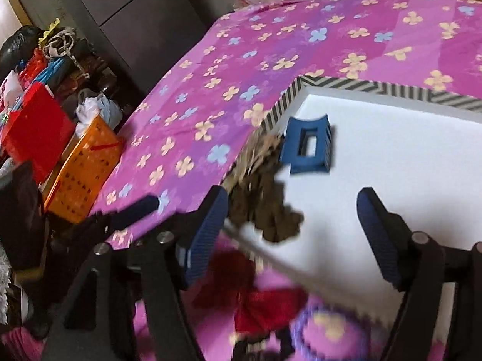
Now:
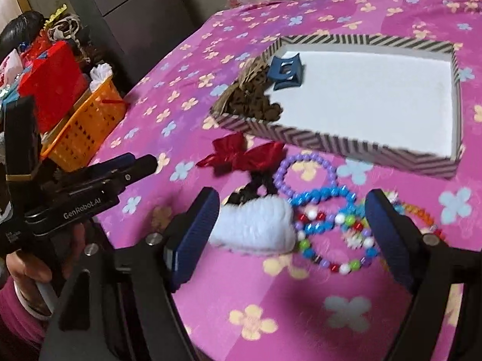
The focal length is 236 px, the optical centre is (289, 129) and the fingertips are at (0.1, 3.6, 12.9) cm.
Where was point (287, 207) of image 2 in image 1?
out of view
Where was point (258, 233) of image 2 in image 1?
out of view
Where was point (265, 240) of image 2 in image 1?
out of view
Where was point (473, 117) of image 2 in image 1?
out of view
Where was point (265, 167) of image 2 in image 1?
[276, 326]
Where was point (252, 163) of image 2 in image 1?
[258, 321]
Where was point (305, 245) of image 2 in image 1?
out of view
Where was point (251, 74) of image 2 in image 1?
[256, 161]
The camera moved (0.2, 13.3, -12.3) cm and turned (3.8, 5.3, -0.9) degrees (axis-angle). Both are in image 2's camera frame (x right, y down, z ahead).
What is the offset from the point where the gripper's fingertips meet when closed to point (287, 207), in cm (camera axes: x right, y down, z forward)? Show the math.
Match in image 1: out of view, so can't triangulate
Depth ≈ 19.7 cm
Right of the camera ≈ -0.2 cm
Down from the camera ≈ 6.8 cm
Offset = (right, down, depth) - fingertips = (-0.2, 6.8, 19.7) - (0.1, 3.6, 12.9) = (-0.3, 3.2, 6.8) cm
If I closed now, would that point be between the fingertips? no
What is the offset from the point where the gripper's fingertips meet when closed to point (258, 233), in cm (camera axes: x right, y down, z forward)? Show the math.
Match in image 1: out of view, so can't triangulate
Depth ≈ 18.1 cm
Right of the camera ≈ -2.6 cm
Down from the camera ≈ 8.7 cm
Offset = (right, down, depth) - fingertips = (-2.6, 8.7, 18.1) - (0.1, 3.6, 12.9) = (-2.7, 5.1, 5.2) cm
If I closed now, would that point be between the fingertips? no
